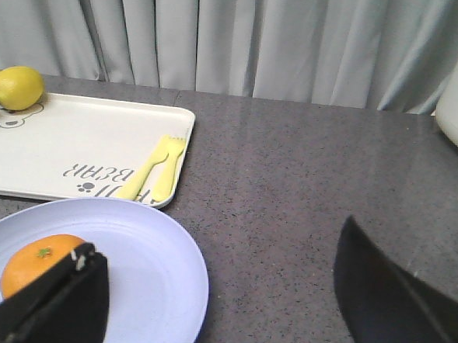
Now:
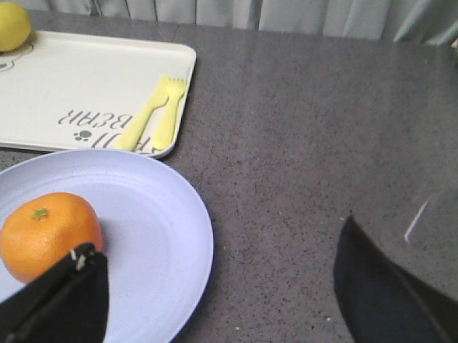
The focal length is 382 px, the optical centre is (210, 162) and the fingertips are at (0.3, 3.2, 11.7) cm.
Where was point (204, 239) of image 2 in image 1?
[199, 285]
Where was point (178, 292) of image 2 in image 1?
[172, 337]
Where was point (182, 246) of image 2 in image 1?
[177, 293]
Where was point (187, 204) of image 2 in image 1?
[183, 251]
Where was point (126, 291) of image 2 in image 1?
[120, 335]
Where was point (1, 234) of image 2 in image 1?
[5, 272]
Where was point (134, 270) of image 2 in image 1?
[129, 315]
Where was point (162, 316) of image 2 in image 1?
out of view
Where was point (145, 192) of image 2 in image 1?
[143, 240]
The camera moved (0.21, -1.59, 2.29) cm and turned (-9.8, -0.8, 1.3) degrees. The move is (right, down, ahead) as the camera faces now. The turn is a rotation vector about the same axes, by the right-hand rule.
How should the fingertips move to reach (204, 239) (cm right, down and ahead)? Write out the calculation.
In image 1: (199, 285)
Lens distortion: small
Corrected for the turn = (199, 285) rotated by (9.8, 0.8, -1.3) degrees = (207, 216)
Parallax in y = 216 - 239 = -23 px
Pixels from centre = 216 - 162 = 54 px
Depth = (focal length · move down - pixels from centre · move ahead) / parallax = (382 · (-1.59) - 54 · 2.29) / (-23) = (-607.38 - 123.66) / (-23) = -731.04 / (-23) = 31.8 cm
Right of the camera = (x - centre x) · depth / focal length = (204 - 210) · 31.8 / 382 = -0.5 cm
Down from the camera = (y - centre y) · depth / focal length = (239 - 162) · 31.8 / 382 = 6.4 cm
Offset = (right, down, depth) - fingertips = (-0.5, 6.4, 31.8) - (0.3, 3.2, 11.7) = (-0.8, 3.2, 20.1) cm
Would the fingertips close on that exact spot? no
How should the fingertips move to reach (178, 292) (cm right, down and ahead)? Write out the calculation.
In image 1: (172, 337)
Lens distortion: small
Corrected for the turn = (172, 337) rotated by (9.8, 0.8, -1.3) degrees = (183, 264)
Parallax in y = 264 - 292 = -28 px
Pixels from centre = 264 - 162 = 102 px
Depth = (focal length · move down - pixels from centre · move ahead) / parallax = (382 · (-1.59) - 102 · 2.29) / (-28) = (-607.38 - 233.58) / (-28) = -840.96 / (-28) = 30.0 cm
Right of the camera = (x - centre x) · depth / focal length = (178 - 210) · 30.0 / 382 = -2.5 cm
Down from the camera = (y - centre y) · depth / focal length = (292 - 162) · 30.0 / 382 = 10.2 cm
Offset = (right, down, depth) - fingertips = (-2.5, 10.2, 30.0) - (0.3, 3.2, 11.7) = (-2.8, 7.0, 18.3) cm
Would the fingertips close on that exact spot? no
